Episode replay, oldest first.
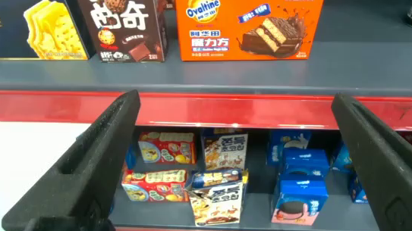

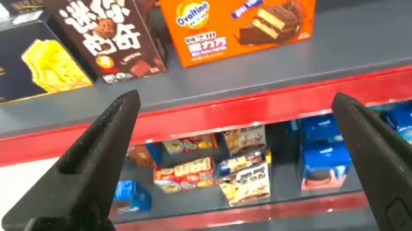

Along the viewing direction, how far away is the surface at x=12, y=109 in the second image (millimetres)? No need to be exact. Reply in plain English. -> About 357 millimetres from the camera.
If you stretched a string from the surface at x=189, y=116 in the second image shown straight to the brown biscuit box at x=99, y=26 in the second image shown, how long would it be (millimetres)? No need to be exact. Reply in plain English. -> ~142 millimetres
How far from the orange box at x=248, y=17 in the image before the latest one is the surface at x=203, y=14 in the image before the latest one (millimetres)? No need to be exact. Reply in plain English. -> About 55 millimetres apart.
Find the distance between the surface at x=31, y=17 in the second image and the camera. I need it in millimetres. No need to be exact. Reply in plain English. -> Close to 288 millimetres.
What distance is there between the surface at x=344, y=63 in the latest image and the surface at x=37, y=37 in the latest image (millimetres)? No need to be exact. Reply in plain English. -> It comes to 356 millimetres.
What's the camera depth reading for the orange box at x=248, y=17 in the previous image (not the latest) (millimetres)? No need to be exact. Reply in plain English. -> I'd say 298 millimetres.
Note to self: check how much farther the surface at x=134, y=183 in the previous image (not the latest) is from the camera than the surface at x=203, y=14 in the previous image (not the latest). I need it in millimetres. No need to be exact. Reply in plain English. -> Around 274 millimetres, I think.
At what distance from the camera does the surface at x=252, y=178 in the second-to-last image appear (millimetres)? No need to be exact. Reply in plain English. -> Estimated at 658 millimetres.
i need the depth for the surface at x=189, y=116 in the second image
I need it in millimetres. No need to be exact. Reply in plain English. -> That's 304 millimetres.
